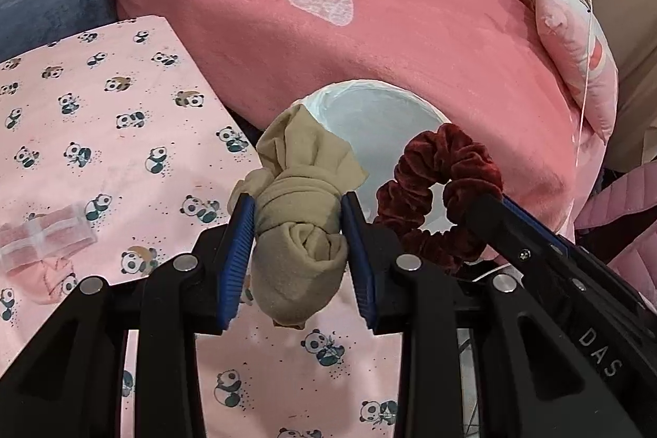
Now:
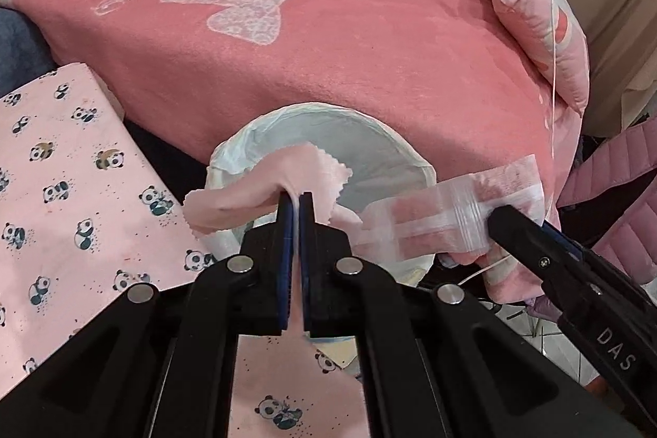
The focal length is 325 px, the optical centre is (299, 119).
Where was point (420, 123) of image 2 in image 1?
[467, 114]
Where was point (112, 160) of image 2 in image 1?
[191, 100]
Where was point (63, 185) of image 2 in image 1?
[139, 115]
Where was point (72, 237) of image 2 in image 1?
[143, 161]
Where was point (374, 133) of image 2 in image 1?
[427, 116]
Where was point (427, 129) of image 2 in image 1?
[473, 120]
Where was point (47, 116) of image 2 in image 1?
[126, 55]
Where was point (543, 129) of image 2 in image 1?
[570, 143]
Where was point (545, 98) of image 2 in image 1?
[574, 119]
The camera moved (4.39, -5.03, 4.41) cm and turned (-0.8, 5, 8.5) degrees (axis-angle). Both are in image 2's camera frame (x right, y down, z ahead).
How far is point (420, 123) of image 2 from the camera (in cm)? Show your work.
In image 1: (467, 114)
Lens distortion: too large to triangulate
Estimated depth: about 38.0 cm
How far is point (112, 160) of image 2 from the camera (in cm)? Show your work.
In image 1: (191, 100)
Lens distortion: too large to triangulate
Estimated depth: about 30.7 cm
